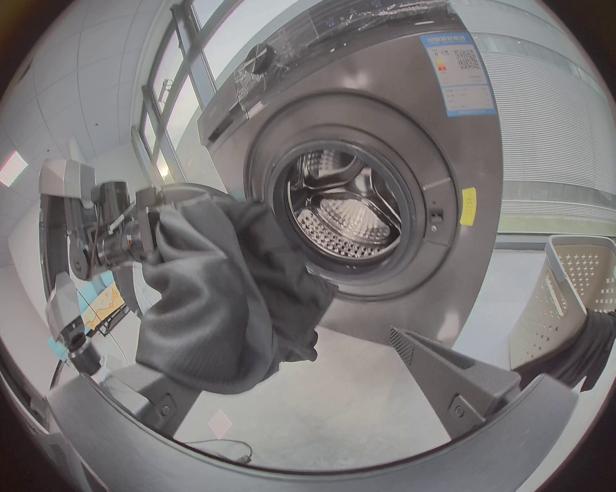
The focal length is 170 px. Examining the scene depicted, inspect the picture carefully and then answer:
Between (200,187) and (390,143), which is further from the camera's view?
(200,187)

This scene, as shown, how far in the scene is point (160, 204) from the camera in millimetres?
176

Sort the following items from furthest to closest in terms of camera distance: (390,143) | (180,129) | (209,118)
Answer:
(180,129), (209,118), (390,143)

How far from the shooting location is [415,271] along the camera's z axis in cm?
28.3

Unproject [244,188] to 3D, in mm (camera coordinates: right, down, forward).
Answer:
(-163, -146, 397)

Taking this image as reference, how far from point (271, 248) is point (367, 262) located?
0.292m

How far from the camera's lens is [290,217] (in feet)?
1.495

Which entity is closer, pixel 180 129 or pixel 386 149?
pixel 386 149

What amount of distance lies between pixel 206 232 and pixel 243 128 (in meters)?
0.272

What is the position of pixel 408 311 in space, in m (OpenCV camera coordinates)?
(0.234, 0.156, 0.340)

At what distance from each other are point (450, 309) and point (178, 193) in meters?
0.652

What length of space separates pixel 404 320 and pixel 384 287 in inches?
4.72

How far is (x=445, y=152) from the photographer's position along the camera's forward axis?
15.6cm

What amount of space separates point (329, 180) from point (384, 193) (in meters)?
0.204

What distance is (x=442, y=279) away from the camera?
0.252m

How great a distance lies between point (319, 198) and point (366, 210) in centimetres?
20.3

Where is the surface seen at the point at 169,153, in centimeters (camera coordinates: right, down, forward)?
(-203.1, -133.7, 179.5)

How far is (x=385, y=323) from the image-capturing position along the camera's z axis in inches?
16.04

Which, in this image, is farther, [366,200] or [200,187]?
[366,200]

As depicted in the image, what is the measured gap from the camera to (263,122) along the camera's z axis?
261mm

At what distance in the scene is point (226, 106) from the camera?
0.264 m

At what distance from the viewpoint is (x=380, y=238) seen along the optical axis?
1.908 feet

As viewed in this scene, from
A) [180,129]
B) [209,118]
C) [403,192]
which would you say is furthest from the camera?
[180,129]
